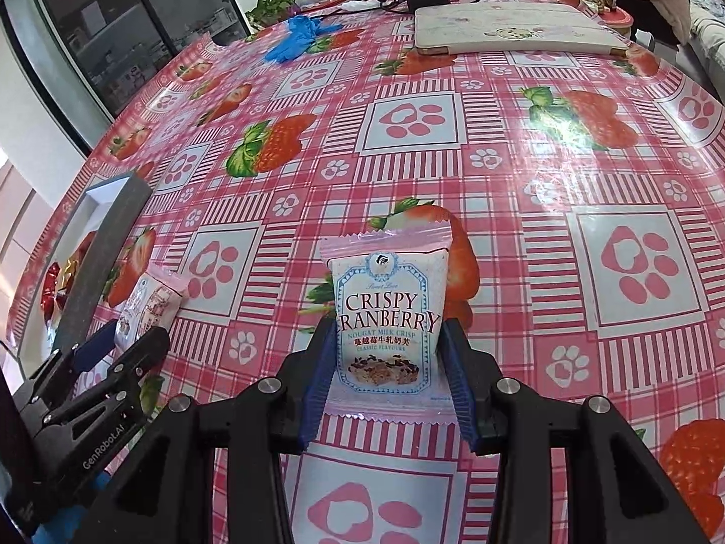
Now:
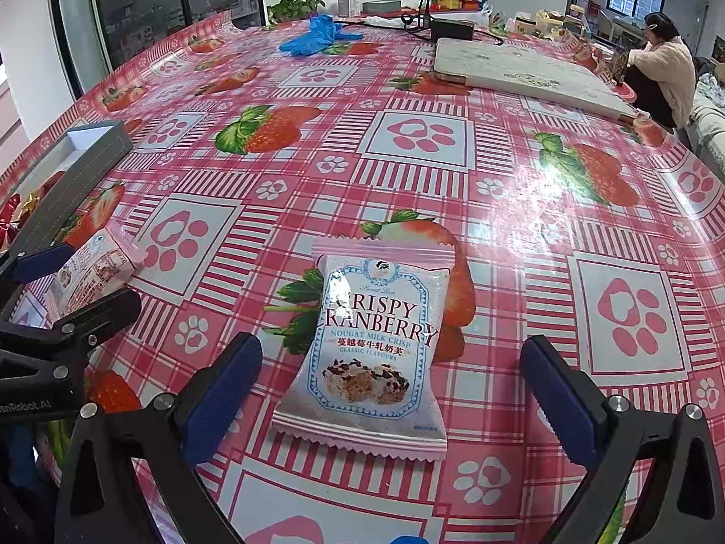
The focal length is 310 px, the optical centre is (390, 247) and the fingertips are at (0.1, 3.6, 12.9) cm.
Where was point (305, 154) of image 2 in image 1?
[309, 164]
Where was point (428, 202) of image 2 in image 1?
[426, 186]
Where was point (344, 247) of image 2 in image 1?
[348, 248]
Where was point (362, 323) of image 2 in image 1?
[372, 321]
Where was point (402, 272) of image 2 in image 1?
[401, 263]
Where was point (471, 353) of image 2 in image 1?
[480, 322]
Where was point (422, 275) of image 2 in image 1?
[420, 261]
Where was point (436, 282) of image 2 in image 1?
[433, 265]
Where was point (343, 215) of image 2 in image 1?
[352, 215]
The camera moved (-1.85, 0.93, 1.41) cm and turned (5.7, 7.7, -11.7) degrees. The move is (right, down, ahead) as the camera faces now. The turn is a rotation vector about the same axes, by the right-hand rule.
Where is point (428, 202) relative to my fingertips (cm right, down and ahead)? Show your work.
Same point in image 1: (426, 186)
Lens distortion: small
With the camera's turn undone = (426, 186) rotated by (-5.7, -7.7, 11.7) degrees = (392, 222)
Parallax in x = 392 − 428 = -36 px
Pixels from centre = 392 − 390 = 2 px
Depth = (focal length × move right − pixels from centre × move ahead) ÷ parallax = (310 × (-1.85) − 2 × 1.41) ÷ (-36) = (-573.5 − 2.82) ÷ (-36) = -576.32 ÷ (-36) = 16.0 cm
Right of the camera = (x − centre x) × depth ÷ focal length = (428 − 390) × 16.0 ÷ 310 = 2.0 cm
Down from the camera = (y − centre y) × depth ÷ focal length = (202 − 247) × 16.0 ÷ 310 = -2.3 cm
Offset = (right, down, depth) − fingertips = (2.0, -2.3, 16.0) − (0.1, 3.6, 12.9) = (1.9, -5.9, 3.1) cm
Between the fingers? no
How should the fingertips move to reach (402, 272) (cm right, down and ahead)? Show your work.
Same point in image 1: (401, 263)
Lens distortion: small
With the camera's turn undone = (401, 263) rotated by (-5.7, -7.7, 11.7) degrees = (353, 292)
Parallax in x = 353 − 402 = -49 px
Pixels from centre = 353 − 390 = -37 px
Depth = (focal length × move right − pixels from centre × move ahead) ÷ parallax = (310 × (-1.85) − (-37) × 1.41) ÷ (-49) = (-573.5 − (-52.17)) ÷ (-49) = -521.33 ÷ (-49) = 10.6 cm
Right of the camera = (x − centre x) × depth ÷ focal length = (402 − 390) × 10.6 ÷ 310 = 0.4 cm
Down from the camera = (y − centre y) × depth ÷ focal length = (272 − 247) × 10.6 ÷ 310 = 0.9 cm
Offset = (right, down, depth) − fingertips = (0.4, 0.9, 10.6) − (0.1, 3.6, 12.9) = (0.3, -2.7, -2.3) cm
Between the fingers? no
